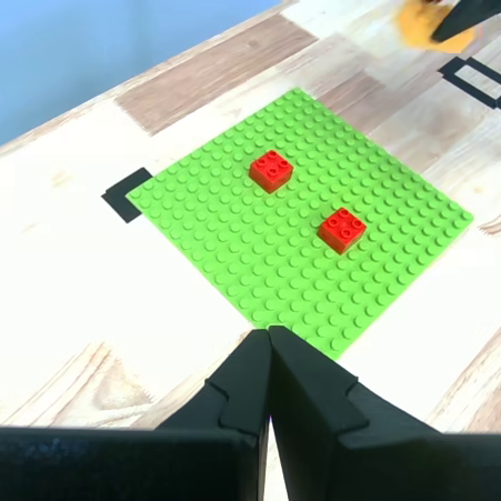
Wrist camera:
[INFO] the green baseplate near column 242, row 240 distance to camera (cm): 41.7
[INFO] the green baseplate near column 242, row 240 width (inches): 10.0
